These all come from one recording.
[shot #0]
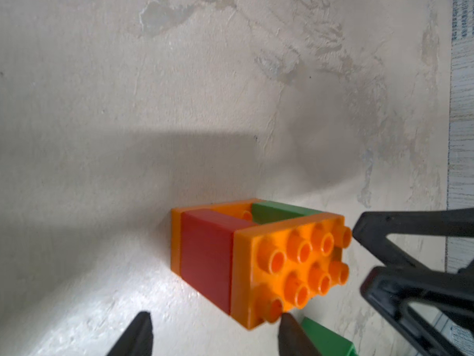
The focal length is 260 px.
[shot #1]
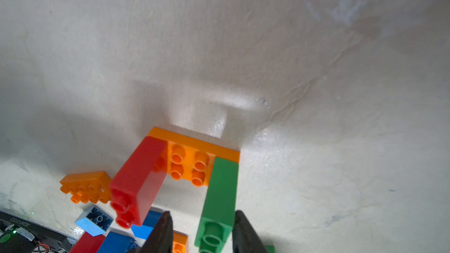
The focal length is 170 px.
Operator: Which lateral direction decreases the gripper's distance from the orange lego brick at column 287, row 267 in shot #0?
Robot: right
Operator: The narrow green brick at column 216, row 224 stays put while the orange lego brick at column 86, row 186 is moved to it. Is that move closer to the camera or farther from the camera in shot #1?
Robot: closer
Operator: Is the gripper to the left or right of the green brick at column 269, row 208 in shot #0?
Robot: left
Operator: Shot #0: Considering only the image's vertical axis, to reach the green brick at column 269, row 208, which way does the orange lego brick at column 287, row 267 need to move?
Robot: up
